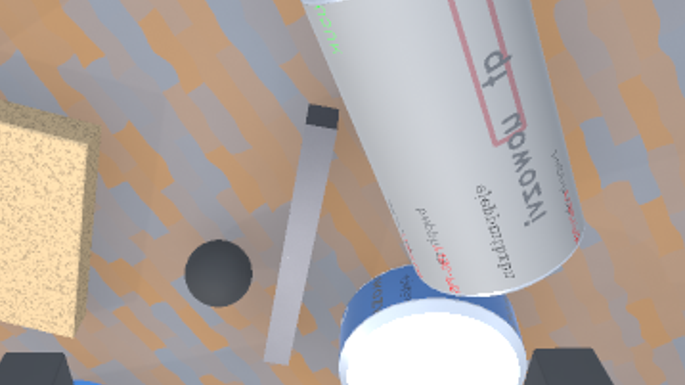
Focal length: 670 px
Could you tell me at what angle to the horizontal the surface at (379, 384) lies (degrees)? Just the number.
0
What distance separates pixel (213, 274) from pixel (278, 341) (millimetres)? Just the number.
52
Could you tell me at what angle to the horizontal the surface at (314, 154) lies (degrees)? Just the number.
0
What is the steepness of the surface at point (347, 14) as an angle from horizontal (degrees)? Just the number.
33
